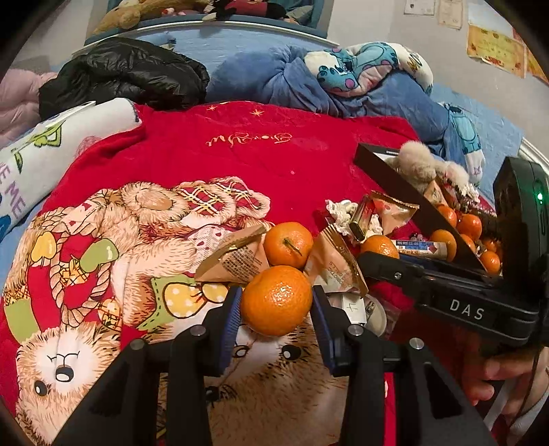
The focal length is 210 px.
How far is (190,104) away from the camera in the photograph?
480 mm

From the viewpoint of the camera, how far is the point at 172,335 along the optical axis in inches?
4.17

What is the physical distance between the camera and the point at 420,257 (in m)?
0.167

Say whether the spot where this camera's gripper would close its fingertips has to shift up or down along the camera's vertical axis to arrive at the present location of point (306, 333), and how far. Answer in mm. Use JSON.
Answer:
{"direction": "down", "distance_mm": 30}

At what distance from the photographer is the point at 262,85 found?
55.8 cm

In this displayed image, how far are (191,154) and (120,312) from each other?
9.81 inches

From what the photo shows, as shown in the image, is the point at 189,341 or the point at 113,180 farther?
the point at 113,180

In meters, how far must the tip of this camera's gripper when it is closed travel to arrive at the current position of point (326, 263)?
0.038

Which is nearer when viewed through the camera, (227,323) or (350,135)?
(227,323)

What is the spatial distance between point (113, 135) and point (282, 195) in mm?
312

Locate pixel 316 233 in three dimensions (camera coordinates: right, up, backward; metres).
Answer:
(0.039, 0.003, -0.198)

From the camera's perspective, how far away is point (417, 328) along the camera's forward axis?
0.132 m

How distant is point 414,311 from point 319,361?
99 mm

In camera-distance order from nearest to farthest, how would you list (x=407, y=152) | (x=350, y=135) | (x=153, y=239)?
1. (x=153, y=239)
2. (x=407, y=152)
3. (x=350, y=135)

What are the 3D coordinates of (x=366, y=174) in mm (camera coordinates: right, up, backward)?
(158, 107, -331)

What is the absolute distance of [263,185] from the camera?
0.805 ft

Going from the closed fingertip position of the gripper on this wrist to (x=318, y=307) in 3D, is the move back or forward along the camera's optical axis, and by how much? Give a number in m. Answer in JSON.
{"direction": "back", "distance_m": 0.032}

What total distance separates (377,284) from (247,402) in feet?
0.461

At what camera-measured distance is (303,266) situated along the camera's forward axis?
15.5cm

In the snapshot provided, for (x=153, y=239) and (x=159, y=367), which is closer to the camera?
(x=159, y=367)

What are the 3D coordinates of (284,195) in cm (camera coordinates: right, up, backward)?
(1.1, 4.6, -23.6)

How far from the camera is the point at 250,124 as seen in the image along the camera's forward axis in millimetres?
446

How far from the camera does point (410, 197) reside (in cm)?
24.9

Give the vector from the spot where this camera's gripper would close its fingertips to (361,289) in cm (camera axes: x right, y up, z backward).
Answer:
(6.2, -0.3, -0.7)

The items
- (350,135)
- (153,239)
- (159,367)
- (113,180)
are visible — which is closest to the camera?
(159,367)

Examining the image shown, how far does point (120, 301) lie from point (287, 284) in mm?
113

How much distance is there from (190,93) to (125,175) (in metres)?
0.431
